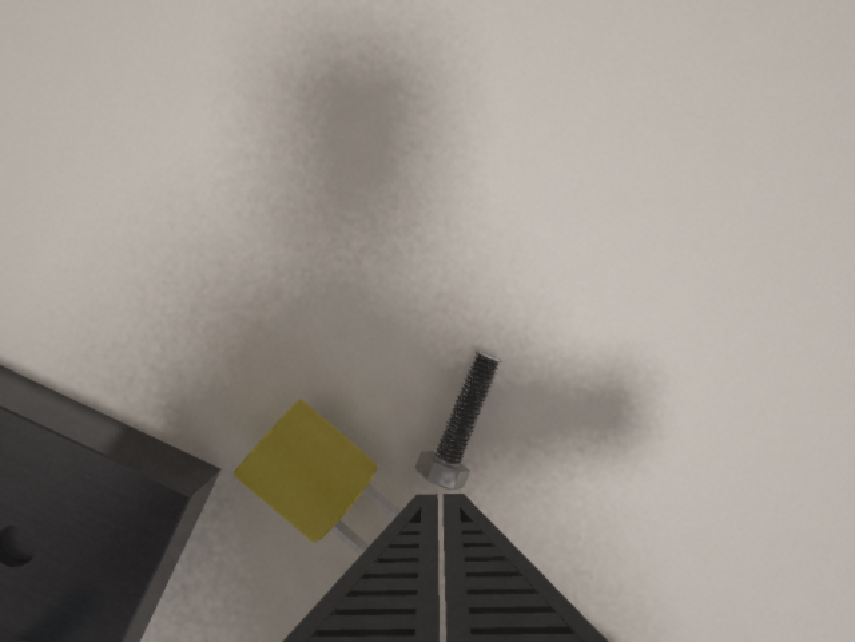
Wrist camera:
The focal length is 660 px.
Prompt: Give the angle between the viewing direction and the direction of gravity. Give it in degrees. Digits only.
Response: 3

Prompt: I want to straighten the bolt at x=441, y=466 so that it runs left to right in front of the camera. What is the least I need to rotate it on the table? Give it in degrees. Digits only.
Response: 68

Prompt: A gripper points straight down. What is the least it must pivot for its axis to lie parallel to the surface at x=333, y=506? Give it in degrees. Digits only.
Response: 87

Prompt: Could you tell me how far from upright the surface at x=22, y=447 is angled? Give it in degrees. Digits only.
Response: 90

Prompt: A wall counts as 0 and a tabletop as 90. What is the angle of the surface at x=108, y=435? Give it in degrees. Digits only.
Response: 0

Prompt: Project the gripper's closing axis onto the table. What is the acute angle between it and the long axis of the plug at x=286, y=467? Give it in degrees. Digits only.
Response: 42

